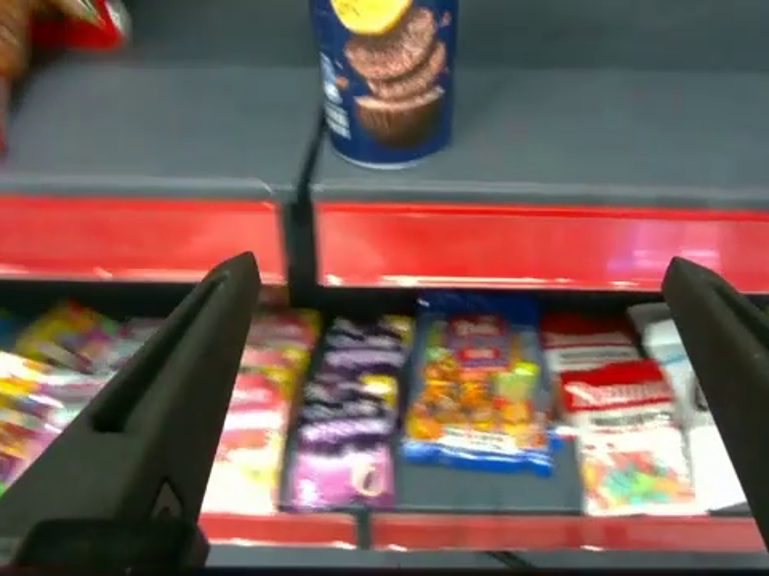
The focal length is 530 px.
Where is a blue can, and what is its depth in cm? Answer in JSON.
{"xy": [385, 39], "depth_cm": 21.6}
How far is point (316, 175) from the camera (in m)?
0.256
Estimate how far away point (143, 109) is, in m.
0.302
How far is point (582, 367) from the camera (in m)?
0.630
